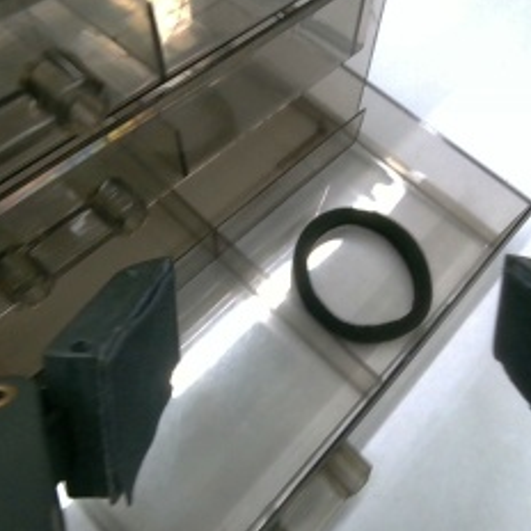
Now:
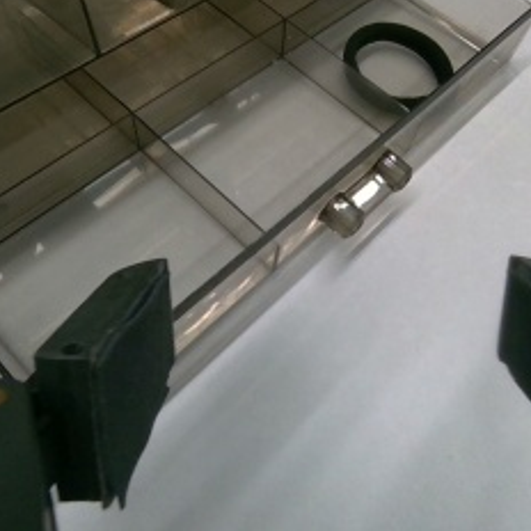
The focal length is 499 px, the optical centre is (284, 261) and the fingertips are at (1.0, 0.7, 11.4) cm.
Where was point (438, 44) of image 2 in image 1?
[414, 238]
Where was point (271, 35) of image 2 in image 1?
[206, 243]
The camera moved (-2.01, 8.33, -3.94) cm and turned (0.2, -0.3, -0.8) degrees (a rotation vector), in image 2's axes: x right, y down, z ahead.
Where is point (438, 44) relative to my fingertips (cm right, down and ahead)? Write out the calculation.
In image 1: (414, 238)
Lens distortion: small
Corrected for the turn = (414, 238) rotated by (-0.2, 0.3, 0.8) degrees = (417, 242)
Disparity in y = 242 - 44 = 198 px
Pixels from centre = 242 - 261 = -19 px
Depth = (focal length * move down - pixels from centre * move ahead) / disparity = (499 * 8.33 - (-19) * (-3.94)) / 198 = (4156.67 - 74.86) / 198 = 4081.81 / 198 = 20.6 cm
Right of the camera = (x - centre x) * depth / focal length = (438 - 284) * 20.6 / 499 = 6.4 cm
Down from the camera = (y - centre y) * depth / focal length = (44 - 261) * 20.6 / 499 = -9.0 cm
From the fingertips = (right, down, depth) - fingertips = (6.4, -9.0, 20.6) - (1.0, 0.7, 11.4) = (5.4, -9.7, 9.2) cm
Would the fingertips close on that exact spot? no
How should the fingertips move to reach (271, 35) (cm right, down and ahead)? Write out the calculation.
In image 1: (206, 243)
Lens distortion: small
Corrected for the turn = (206, 243) rotated by (-0.2, 0.3, 0.8) degrees = (209, 244)
Disparity in y = 244 - 35 = 209 px
Pixels from centre = 244 - 261 = -17 px
Depth = (focal length * move down - pixels from centre * move ahead) / disparity = (499 * 8.33 - (-17) * (-3.94)) / 209 = (4156.67 - 66.98) / 209 = 4089.69 / 209 = 19.6 cm
Right of the camera = (x - centre x) * depth / focal length = (271 - 284) * 19.6 / 499 = -0.5 cm
Down from the camera = (y - centre y) * depth / focal length = (35 - 261) * 19.6 / 499 = -8.9 cm
From the fingertips = (right, down, depth) - fingertips = (-0.5, -8.9, 19.6) - (1.0, 0.7, 11.4) = (-1.5, -9.6, 8.2) cm
Would the fingertips close on that exact spot? no
